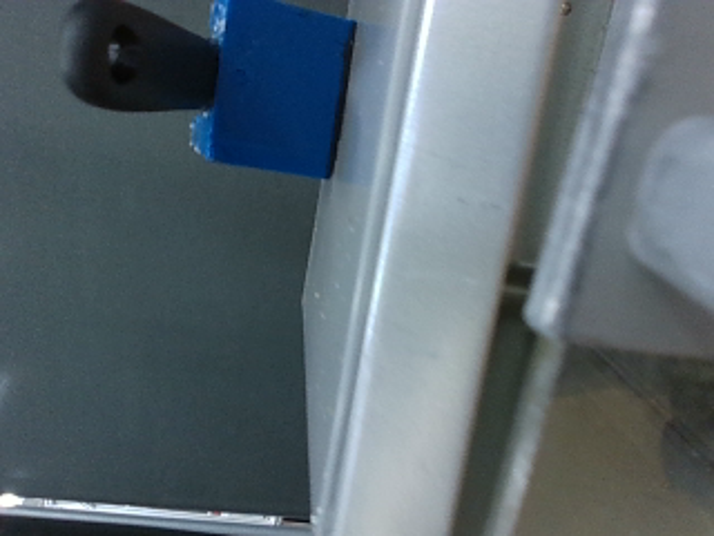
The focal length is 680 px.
camera depth of the spot at pixel x=445, y=54: 0.12 meters
the spot at pixel x=128, y=356 camera distance: 0.59 meters
the spot at pixel x=335, y=74 z-depth: 0.21 meters
distant one of the spot at pixel x=79, y=479, the spot at pixel x=407, y=345: the spot at pixel x=79, y=479
the spot at pixel x=393, y=108 depth from viewpoint: 0.13 meters
line length the spot at pixel x=498, y=65 to the spot at pixel x=128, y=356: 0.53 meters
